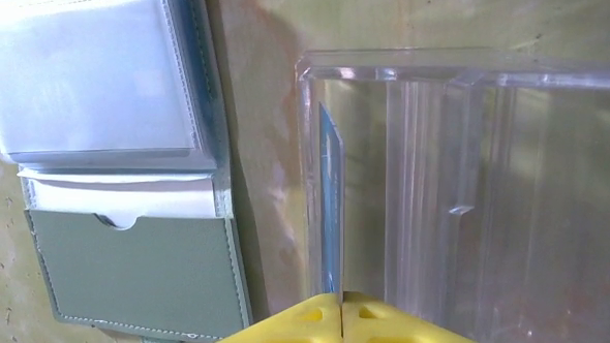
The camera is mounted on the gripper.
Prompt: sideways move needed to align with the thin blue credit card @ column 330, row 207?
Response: Left: 0.003 m

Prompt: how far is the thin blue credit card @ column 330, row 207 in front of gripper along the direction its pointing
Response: 0.047 m

